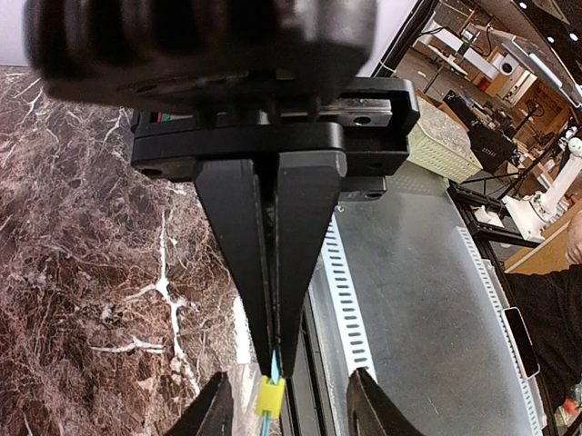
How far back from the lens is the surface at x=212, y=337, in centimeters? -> around 29 centimeters
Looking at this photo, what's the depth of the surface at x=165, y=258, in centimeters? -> around 32 centimeters
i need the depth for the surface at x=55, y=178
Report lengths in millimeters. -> around 322 millimeters
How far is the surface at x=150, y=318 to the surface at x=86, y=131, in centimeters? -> around 30 centimeters
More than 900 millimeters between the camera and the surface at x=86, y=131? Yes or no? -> no
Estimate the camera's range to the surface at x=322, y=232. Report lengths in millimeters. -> around 91 millimeters
